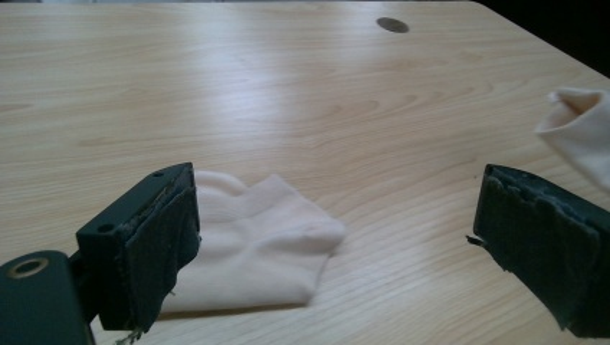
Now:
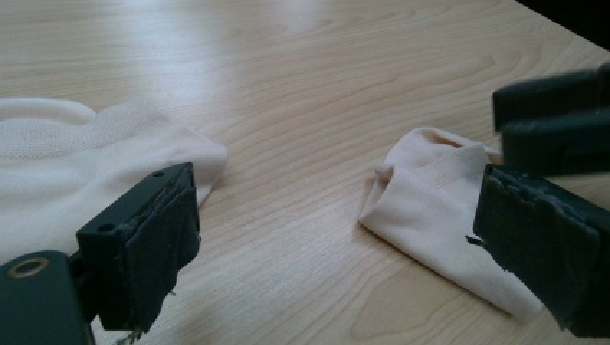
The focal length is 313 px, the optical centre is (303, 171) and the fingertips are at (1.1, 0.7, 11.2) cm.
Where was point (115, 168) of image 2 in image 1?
[264, 235]
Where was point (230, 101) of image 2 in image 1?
[337, 176]
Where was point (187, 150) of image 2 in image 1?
[316, 226]
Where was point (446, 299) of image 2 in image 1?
out of view
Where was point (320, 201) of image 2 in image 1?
[411, 275]
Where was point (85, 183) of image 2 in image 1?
[245, 246]
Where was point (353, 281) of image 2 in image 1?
out of view
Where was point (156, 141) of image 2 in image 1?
[287, 212]
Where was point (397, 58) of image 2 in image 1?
[476, 137]
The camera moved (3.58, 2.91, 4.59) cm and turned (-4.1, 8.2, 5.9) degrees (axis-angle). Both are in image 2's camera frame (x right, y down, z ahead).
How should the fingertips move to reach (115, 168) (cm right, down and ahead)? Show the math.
Same point in image 1: (264, 235)
Lens distortion: small
Corrected for the turn = (264, 235) rotated by (4.1, -8.2, -5.9) degrees = (224, 219)
Parallax in x = 224 − 115 = 109 px
Pixels from centre = 224 − 303 = -79 px
Depth = (focal length × move right − pixels from centre × move ahead) / parallax = (313 × 3.58 − (-79) × 4.59) / 109 = (1120.54 − (-362.61)) / 109 = 1483.15 / 109 = 13.6 cm
Right of the camera = (x − centre x) × depth / focal length = (115 − 303) × 13.6 / 313 = -8.2 cm
Down from the camera = (y − centre y) × depth / focal length = (168 − 171) × 13.6 / 313 = -0.1 cm
From the fingertips = (right, down, depth) − fingertips = (-8.2, -0.1, 13.6) − (1.1, 0.7, 11.2) = (-9.3, -0.8, 2.4) cm
Between the fingers? no
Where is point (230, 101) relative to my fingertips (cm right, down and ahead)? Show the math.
Same point in image 1: (337, 176)
Lens distortion: small
Corrected for the turn = (337, 176) rotated by (4.1, -8.2, -5.9) degrees = (291, 152)
Parallax in x = 291 − 230 = 61 px
Pixels from centre = 291 − 303 = -12 px
Depth = (focal length × move right − pixels from centre × move ahead) / parallax = (313 × 3.58 − (-12) × 4.59) / 61 = (1120.54 − (-55.08)) / 61 = 1175.62 / 61 = 19.3 cm
Right of the camera = (x − centre x) × depth / focal length = (230 − 303) × 19.3 / 313 = -4.5 cm
Down from the camera = (y − centre y) × depth / focal length = (101 − 171) × 19.3 / 313 = -4.3 cm
From the fingertips = (right, down, depth) − fingertips = (-4.5, -4.3, 19.3) − (1.1, 0.7, 11.2) = (-5.6, -5.0, 8.1) cm
Between the fingers? no
